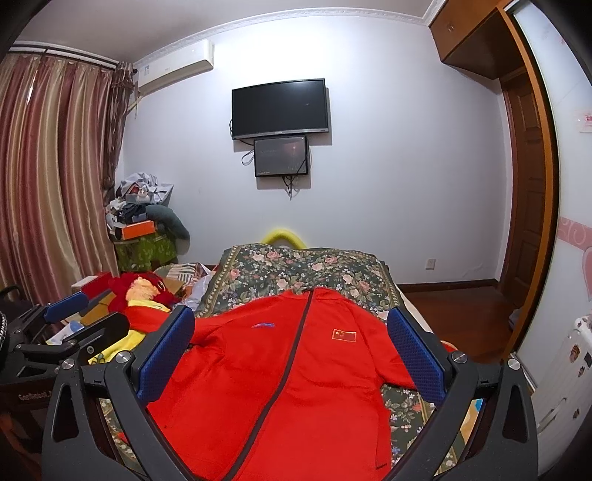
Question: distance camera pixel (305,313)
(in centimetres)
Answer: roughly 59.3 cm

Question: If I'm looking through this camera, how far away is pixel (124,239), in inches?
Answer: roughly 53.3 in

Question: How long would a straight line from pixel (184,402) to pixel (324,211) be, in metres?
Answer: roughly 1.521 m

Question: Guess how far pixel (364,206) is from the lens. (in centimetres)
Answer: roughly 159.7 cm

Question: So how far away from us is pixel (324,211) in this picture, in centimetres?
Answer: roughly 165.7 cm

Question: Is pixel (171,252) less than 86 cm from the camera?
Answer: no

